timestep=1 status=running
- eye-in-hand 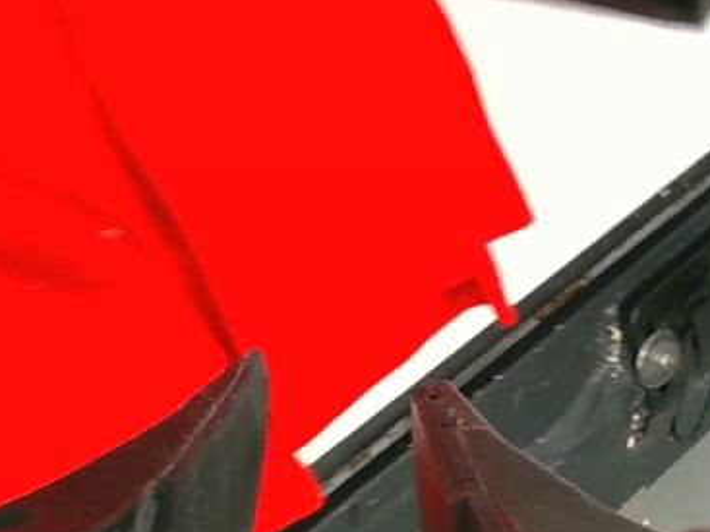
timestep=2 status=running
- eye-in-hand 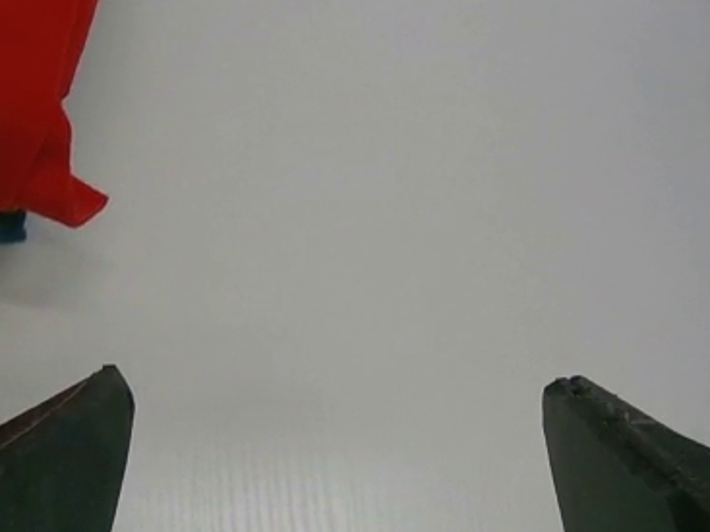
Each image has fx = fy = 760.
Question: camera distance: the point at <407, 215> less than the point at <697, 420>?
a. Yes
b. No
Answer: a.

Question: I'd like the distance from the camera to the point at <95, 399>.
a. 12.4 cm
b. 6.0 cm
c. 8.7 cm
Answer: a.

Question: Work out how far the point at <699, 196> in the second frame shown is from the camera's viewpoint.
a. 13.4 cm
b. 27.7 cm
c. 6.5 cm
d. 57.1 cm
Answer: d.

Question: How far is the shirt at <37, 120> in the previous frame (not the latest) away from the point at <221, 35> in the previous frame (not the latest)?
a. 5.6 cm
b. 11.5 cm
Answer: a.

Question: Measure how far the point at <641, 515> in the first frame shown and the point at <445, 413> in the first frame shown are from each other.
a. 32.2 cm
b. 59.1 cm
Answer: a.

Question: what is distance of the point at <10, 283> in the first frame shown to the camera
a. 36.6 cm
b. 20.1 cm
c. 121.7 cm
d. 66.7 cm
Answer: b.

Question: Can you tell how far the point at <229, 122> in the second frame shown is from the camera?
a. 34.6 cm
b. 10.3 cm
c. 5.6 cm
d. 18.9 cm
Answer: a.

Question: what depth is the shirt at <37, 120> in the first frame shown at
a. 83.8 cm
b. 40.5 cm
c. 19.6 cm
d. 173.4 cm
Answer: c.

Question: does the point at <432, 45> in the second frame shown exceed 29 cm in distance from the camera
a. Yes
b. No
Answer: a.

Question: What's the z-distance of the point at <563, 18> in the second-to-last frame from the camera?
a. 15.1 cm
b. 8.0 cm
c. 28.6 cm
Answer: c.

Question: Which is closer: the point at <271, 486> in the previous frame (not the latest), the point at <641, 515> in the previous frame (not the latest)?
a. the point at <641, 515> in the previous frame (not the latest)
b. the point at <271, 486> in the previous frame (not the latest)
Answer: b.

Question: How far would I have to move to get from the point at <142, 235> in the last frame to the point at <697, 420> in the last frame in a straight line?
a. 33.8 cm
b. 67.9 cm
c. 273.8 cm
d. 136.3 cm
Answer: a.

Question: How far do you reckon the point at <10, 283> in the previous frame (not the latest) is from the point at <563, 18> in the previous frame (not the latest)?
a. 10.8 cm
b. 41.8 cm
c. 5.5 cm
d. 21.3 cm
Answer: d.

